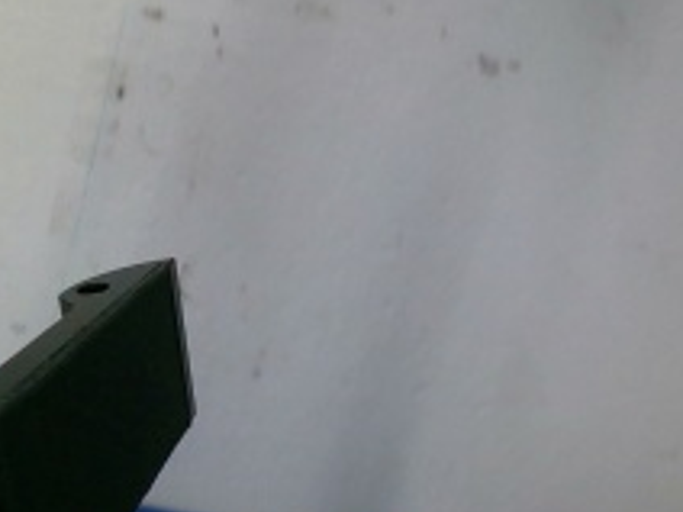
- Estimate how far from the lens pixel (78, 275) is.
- about 27.2cm
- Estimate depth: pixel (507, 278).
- about 26.0cm
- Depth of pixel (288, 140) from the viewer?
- about 26.8cm
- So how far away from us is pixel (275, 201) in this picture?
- about 26.8cm
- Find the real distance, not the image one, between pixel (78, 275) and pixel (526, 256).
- about 16.6cm
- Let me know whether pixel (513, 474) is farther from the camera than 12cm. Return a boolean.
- true
